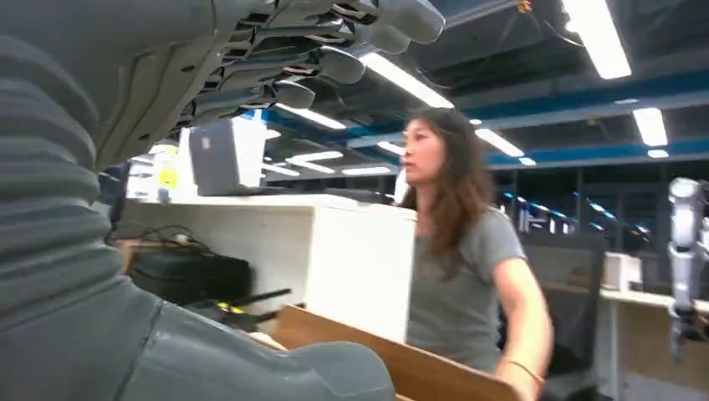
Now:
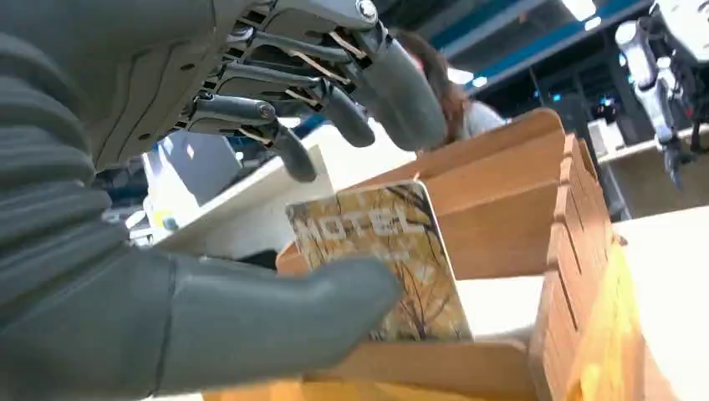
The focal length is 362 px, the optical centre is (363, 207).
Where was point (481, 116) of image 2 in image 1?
[499, 227]
